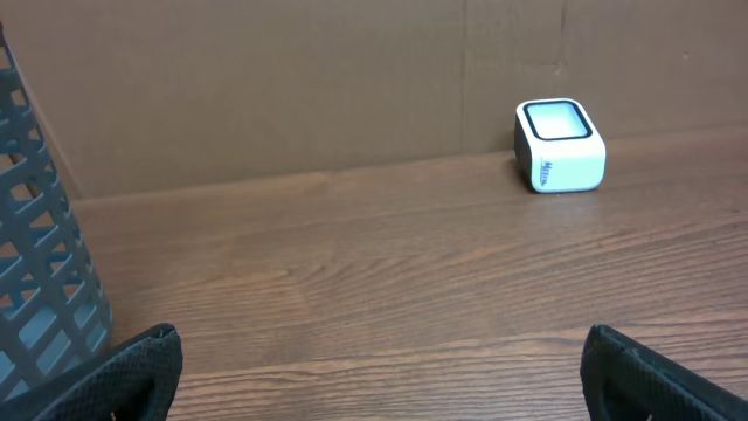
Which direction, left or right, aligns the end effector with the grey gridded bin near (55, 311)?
Left.
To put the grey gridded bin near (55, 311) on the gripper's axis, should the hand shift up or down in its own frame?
Down.
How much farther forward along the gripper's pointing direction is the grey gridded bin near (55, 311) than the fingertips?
117mm.
